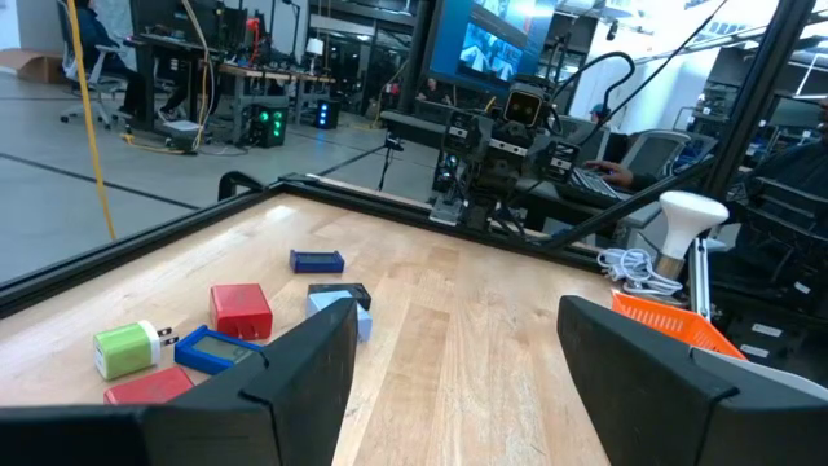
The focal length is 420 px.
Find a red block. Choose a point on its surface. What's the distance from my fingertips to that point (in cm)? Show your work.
Where the fingertips would meet: at (456, 311), depth ≈ 11.0 cm
Red block: at (239, 310), depth ≈ 36.6 cm
Forward = object depth - fingertip depth = 36.6 - 11.0 = 25.6 cm
Right of the fingertips ≈ -16.6 cm
Down from the fingertips ≈ 4.4 cm
Total distance = √(forward² + right² + down²) = √(25.6² + (-16.6)² + 4.4²) = 30.8 cm
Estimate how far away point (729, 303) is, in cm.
72.5
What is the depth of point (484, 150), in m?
0.573
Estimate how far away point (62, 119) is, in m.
3.851
